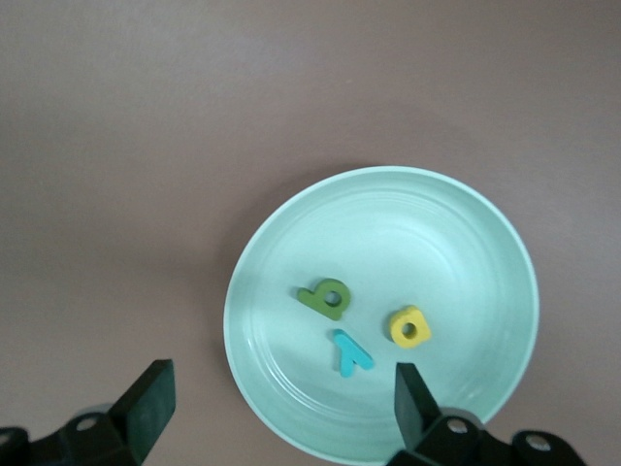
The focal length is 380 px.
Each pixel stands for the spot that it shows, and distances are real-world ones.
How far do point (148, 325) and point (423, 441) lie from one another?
210 millimetres

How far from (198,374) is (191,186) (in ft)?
0.428

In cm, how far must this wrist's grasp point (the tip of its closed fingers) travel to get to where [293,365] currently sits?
9.9

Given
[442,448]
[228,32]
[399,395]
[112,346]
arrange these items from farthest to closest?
[112,346]
[228,32]
[399,395]
[442,448]

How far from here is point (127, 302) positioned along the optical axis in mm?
252

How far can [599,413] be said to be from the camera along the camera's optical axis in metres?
0.278

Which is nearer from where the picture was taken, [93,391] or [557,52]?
[557,52]

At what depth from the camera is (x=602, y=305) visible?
0.265 metres

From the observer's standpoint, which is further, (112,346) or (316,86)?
(112,346)

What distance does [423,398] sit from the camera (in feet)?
0.392

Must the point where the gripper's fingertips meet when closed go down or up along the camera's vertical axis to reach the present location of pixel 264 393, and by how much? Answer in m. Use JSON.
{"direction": "down", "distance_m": 0.047}

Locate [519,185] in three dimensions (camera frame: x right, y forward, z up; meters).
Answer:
(0.138, 0.249, 0.032)

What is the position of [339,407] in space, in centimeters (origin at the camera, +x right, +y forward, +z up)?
(1.8, 26.4, -12.2)

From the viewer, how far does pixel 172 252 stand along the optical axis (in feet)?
0.812

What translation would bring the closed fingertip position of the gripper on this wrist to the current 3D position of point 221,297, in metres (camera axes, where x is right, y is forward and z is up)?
(-0.051, 0.090, 0.017)

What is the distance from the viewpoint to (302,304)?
251mm

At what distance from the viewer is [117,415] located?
11.3 centimetres

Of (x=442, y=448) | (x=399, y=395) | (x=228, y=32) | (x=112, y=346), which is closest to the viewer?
(x=442, y=448)

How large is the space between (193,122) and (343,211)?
0.109 m

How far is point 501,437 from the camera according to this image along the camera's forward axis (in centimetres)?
27.8

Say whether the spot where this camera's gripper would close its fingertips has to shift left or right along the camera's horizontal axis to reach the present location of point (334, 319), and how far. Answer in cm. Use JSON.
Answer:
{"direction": "right", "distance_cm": 2.5}

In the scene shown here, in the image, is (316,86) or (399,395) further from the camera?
(316,86)

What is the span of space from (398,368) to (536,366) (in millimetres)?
190

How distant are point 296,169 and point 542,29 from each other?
0.582ft

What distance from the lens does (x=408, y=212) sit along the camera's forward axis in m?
0.241

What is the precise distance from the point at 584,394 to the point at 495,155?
0.191 meters

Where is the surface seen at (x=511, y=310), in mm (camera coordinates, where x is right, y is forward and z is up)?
(130, 244, -50)
